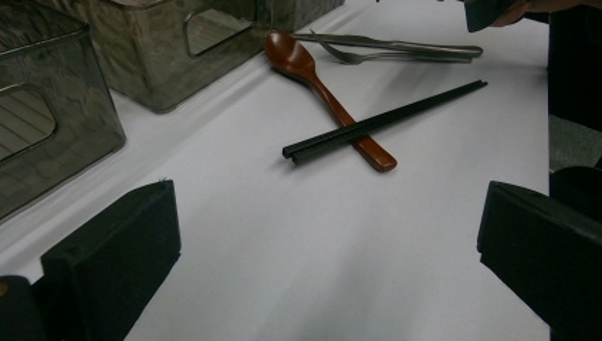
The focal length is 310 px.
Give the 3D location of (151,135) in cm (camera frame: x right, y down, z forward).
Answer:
(-10.4, -2.4, 21.4)

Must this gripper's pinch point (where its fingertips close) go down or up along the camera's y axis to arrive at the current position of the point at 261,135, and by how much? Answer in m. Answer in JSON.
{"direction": "up", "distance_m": 0.032}

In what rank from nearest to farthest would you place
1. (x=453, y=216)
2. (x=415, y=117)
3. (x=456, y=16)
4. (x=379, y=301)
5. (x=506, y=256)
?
1. (x=506, y=256)
2. (x=379, y=301)
3. (x=453, y=216)
4. (x=415, y=117)
5. (x=456, y=16)

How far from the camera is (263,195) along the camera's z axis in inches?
7.40

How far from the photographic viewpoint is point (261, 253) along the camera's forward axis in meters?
0.162

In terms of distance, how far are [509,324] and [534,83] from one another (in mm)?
282

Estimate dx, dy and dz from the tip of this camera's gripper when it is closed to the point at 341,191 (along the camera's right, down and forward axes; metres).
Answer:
(0.016, 0.007, 0.084)

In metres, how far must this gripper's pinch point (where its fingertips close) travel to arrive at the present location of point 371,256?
0.074

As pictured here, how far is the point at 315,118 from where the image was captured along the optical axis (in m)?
0.244

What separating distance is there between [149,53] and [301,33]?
0.193 metres

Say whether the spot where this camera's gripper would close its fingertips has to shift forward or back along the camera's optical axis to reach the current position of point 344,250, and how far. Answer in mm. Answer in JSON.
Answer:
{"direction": "forward", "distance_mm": 55}

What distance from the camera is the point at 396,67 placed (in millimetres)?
313

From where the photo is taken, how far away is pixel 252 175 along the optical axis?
0.198 metres

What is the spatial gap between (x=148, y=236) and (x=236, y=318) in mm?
85

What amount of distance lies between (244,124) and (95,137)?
0.312 ft

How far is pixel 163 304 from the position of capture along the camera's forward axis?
0.460 ft

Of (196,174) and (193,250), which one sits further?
(196,174)

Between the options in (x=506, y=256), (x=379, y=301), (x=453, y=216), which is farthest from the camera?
(x=453, y=216)

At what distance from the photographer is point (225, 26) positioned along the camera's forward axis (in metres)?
0.258

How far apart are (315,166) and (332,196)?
1.03 inches

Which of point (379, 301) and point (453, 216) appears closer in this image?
point (379, 301)

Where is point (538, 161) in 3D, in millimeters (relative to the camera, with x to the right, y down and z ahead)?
(186, -7, 236)

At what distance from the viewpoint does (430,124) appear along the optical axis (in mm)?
254

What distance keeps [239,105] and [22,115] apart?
150mm

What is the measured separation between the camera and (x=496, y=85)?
30.8 centimetres

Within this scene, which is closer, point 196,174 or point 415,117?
point 196,174

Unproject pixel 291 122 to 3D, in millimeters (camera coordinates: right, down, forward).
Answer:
(-6, -36, 237)
